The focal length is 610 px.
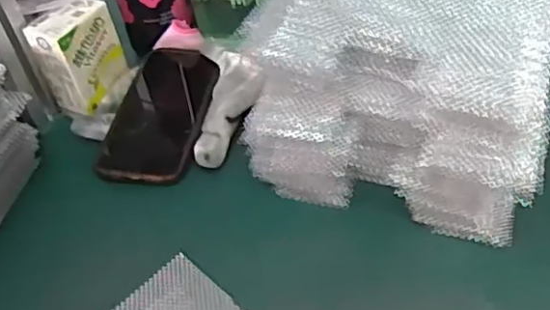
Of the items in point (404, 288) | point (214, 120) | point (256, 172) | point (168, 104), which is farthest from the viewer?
point (168, 104)

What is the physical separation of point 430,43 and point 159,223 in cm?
28.3

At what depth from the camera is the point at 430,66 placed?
391 mm

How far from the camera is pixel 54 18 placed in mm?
566

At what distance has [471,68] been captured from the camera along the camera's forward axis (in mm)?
382

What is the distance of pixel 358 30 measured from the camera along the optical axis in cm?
41.8

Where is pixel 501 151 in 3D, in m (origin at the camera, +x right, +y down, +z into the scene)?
(0.153, -0.002, 0.394)

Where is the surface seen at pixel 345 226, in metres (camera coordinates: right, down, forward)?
(0.062, 0.060, 0.516)

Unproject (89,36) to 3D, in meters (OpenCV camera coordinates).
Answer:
(-0.168, -0.110, 0.578)

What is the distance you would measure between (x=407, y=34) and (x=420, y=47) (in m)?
0.02

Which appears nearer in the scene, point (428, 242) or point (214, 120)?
point (428, 242)

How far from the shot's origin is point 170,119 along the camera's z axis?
2.465 ft

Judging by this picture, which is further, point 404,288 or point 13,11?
point 13,11

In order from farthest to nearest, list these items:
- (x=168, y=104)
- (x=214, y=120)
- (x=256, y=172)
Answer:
1. (x=168, y=104)
2. (x=214, y=120)
3. (x=256, y=172)

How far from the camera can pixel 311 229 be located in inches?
20.57

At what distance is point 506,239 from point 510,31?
0.18 m

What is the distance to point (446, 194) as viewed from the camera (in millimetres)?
450

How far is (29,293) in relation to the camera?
1.680ft

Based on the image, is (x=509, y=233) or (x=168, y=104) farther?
(x=168, y=104)

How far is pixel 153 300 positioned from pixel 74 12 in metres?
0.27

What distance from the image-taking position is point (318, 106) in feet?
1.47

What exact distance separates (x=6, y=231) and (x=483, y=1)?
420mm

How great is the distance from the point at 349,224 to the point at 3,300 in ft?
0.90
